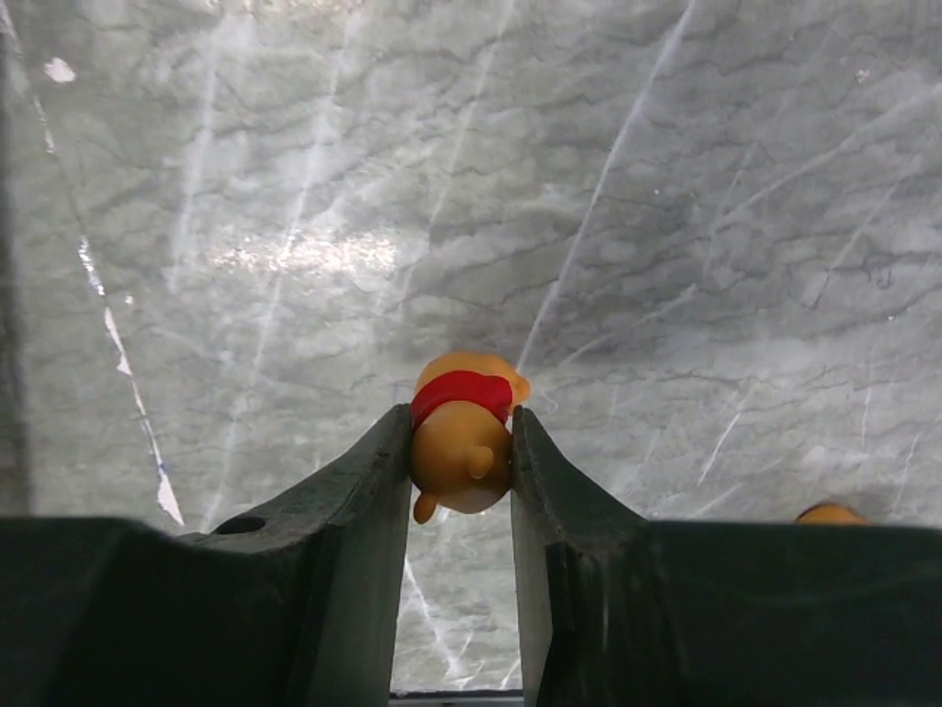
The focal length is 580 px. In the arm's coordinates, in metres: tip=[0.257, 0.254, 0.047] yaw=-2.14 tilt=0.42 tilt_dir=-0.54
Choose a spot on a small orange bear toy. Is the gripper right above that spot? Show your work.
Small orange bear toy: pixel (468, 391)
Where the gripper would land: (461, 421)
Offset right in the image: about 0.002 m
Offset up in the image: about 0.010 m
Image right, in the arm's axes = (cos(yaw), sin(yaw)) = (cos(-2.14), sin(-2.14)) = (-0.539, -0.842)
Image up, in the arm's axes = (-sin(yaw), cos(yaw)) = (0.842, -0.539)
Move = offset right * image right + offset up * image up = 0.002 * (-0.539, -0.842) + 0.010 * (0.842, -0.539) = (0.007, -0.007) m
Target = tip + move = (0.257, 0.254) + (0.007, -0.007) = (0.264, 0.247) m
Length of the move = sqrt(0.007^2 + (-0.007)^2) = 0.010 m
Lined up (within 0.02 m)? 0.010 < 0.02, so yes
